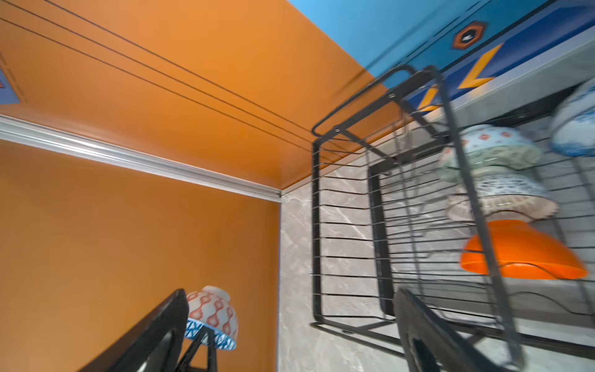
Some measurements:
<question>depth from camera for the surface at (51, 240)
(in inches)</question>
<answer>around 20.5 in</answer>
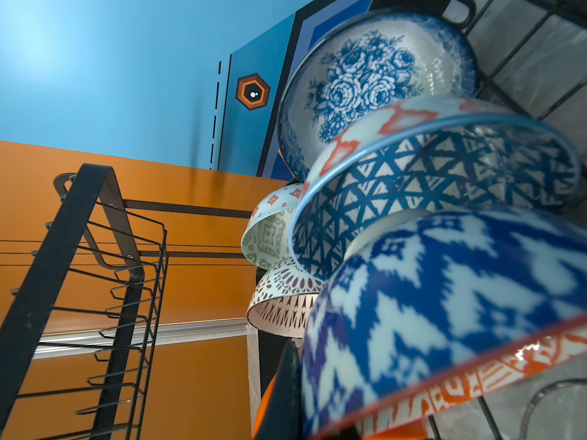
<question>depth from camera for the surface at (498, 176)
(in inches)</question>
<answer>around 4.6 in</answer>
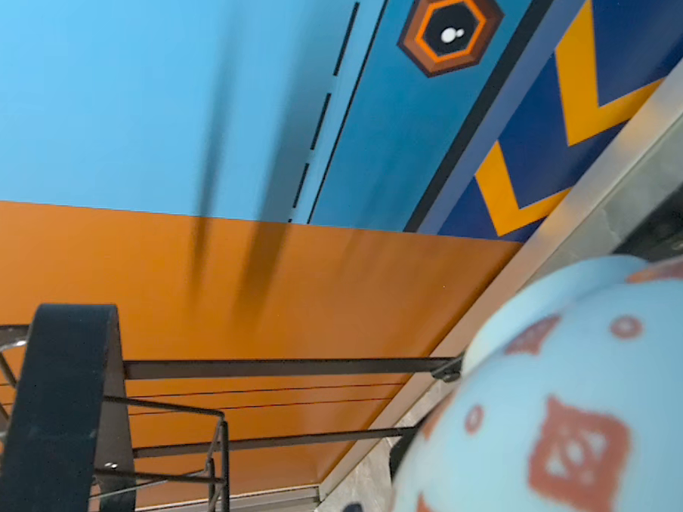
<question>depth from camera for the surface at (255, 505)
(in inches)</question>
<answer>around 31.2 in</answer>
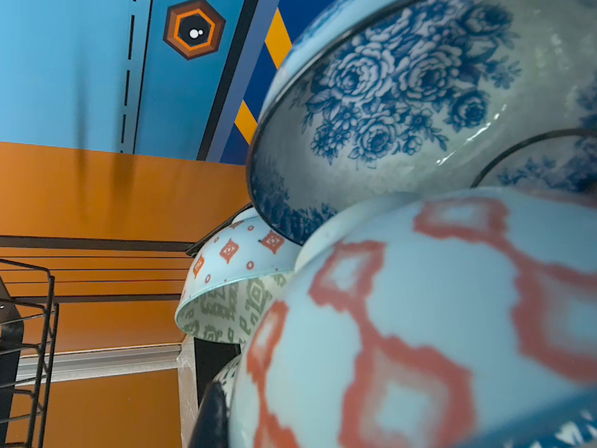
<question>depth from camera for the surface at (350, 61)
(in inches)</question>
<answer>around 4.6 in</answer>
